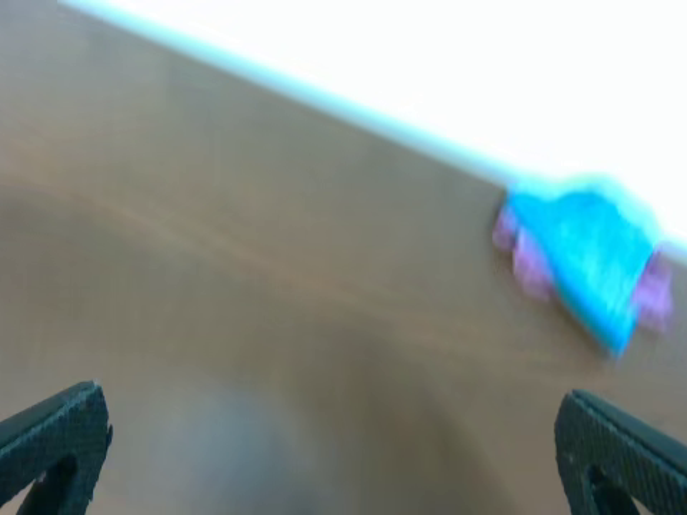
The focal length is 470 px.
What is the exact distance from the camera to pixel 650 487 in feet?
0.23

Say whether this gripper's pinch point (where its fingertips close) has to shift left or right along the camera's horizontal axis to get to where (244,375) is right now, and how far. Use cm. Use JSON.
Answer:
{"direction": "left", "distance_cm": 5.8}

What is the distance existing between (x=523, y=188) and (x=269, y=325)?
377 mm

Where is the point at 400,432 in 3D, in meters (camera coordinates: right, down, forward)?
(0.035, 0.110, 0.293)

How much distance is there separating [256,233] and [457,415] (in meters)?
0.20

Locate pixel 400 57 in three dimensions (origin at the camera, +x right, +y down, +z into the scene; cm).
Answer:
(7.1, -25.1, 58.2)

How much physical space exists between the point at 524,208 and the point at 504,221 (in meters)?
0.03

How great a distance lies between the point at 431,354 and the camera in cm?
35.2

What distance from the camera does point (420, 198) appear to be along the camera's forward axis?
518 mm

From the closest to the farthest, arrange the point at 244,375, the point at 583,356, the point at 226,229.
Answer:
the point at 244,375, the point at 226,229, the point at 583,356

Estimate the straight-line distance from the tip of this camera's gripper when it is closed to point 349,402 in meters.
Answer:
0.21

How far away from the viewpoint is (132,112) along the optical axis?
447 mm

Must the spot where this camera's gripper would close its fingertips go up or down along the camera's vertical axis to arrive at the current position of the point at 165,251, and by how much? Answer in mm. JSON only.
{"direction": "up", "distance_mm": 39}

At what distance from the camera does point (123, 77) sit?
1.602 feet

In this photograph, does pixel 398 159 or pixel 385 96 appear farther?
pixel 385 96

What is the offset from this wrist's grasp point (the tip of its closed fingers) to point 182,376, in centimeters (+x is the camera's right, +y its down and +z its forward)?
(-9.1, 3.5, 17.3)

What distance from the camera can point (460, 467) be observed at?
290 millimetres

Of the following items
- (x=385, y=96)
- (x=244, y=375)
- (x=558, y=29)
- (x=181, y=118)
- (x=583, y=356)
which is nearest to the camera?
(x=244, y=375)

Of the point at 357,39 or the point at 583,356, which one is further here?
the point at 357,39

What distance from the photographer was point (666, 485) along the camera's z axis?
0.07 meters

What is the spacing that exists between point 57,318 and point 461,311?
300mm

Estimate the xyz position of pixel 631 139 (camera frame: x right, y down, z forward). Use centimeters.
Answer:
(36.2, -14.9, 59.1)

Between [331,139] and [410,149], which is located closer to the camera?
[331,139]

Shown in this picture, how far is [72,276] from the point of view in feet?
0.95

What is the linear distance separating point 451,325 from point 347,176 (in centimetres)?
20.2

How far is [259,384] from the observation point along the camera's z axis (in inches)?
11.13

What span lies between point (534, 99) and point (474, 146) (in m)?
0.09
